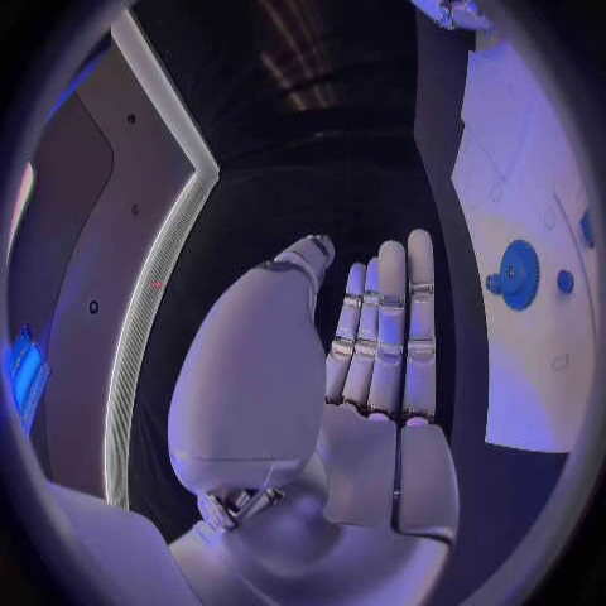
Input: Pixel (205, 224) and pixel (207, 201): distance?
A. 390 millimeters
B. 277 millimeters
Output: B.
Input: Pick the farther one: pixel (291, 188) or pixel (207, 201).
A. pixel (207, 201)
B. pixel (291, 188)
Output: A.
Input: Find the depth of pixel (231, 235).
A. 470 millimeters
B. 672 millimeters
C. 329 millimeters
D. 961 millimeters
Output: D.
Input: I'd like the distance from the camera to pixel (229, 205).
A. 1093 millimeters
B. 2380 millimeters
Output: A.
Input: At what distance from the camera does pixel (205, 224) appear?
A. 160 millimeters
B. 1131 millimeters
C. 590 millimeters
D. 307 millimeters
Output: B.
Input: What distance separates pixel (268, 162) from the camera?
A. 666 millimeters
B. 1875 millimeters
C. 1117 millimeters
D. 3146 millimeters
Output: C.
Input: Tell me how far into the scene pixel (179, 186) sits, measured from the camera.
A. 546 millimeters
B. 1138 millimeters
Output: B.
